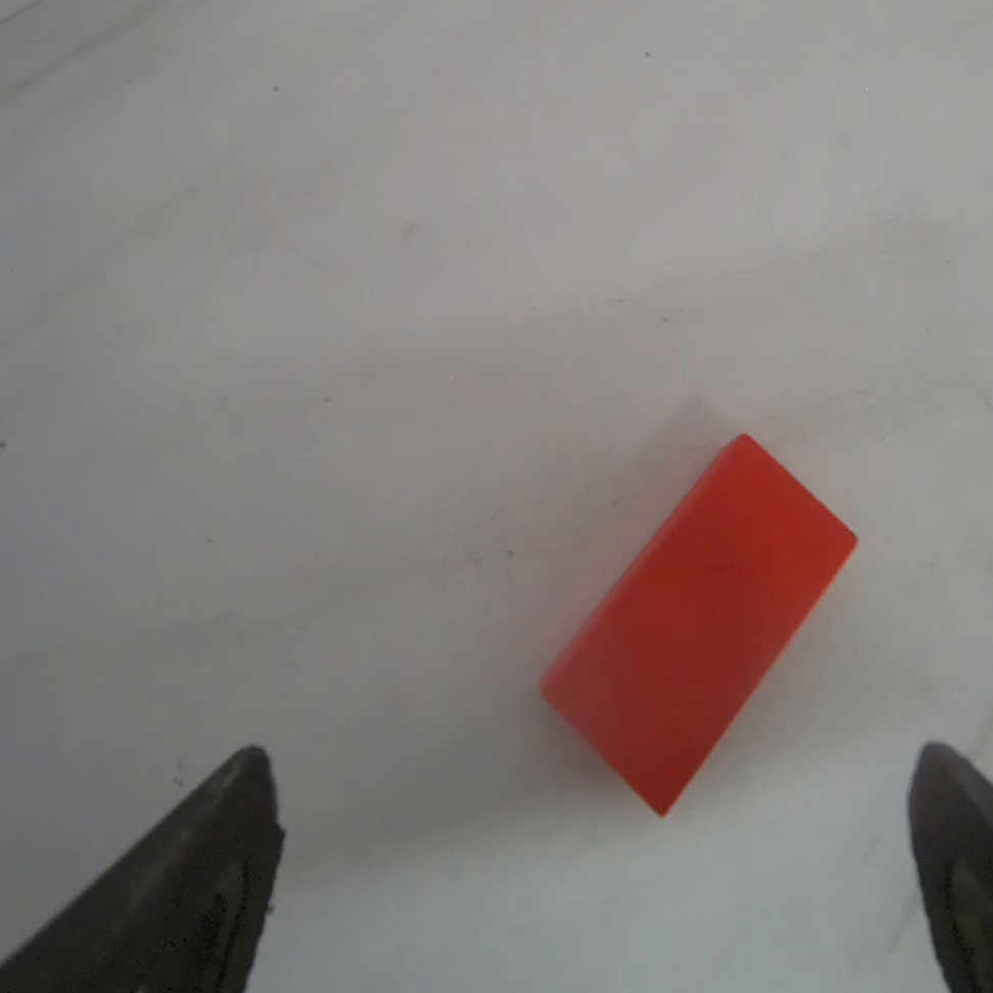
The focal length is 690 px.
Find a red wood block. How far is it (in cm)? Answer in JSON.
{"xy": [695, 630], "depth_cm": 12.8}
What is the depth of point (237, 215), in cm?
15.5
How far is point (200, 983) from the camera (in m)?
0.08
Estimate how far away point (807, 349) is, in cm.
15.8
